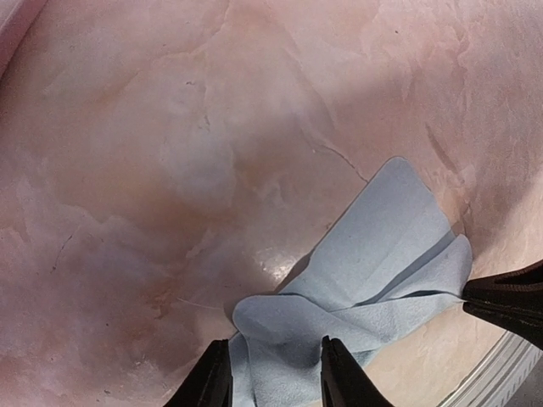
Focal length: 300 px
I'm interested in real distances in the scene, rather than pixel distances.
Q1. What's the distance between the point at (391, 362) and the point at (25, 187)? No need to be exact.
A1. 183 mm.

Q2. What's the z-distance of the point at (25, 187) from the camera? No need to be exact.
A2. 80 mm.

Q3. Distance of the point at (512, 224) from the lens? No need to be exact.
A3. 160 mm.

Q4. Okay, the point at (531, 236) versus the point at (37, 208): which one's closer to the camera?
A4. The point at (37, 208).

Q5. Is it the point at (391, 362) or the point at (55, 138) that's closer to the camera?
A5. The point at (55, 138).

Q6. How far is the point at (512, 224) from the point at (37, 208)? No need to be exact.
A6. 259 mm.

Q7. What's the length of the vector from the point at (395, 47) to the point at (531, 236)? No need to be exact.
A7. 186 mm.

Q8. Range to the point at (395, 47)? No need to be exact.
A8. 118 mm.

